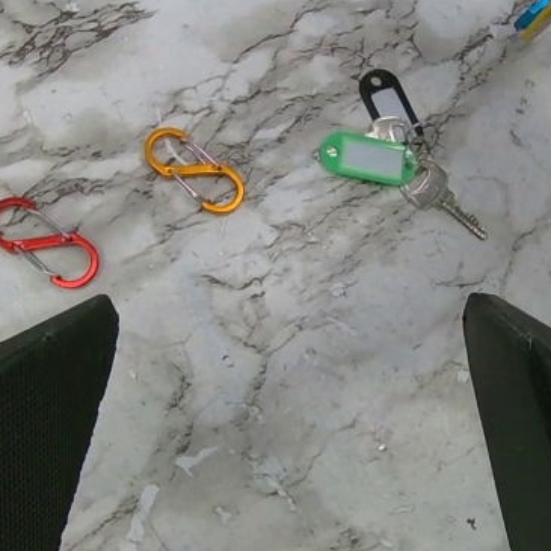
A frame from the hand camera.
Is moving the gripper left a move away from the green key at pixel x=363, y=157? True or false?
Answer: true
I need the green key at pixel x=363, y=157 at the orange clip at pixel x=209, y=166. Do I move it left or right in the picture?
Answer: left
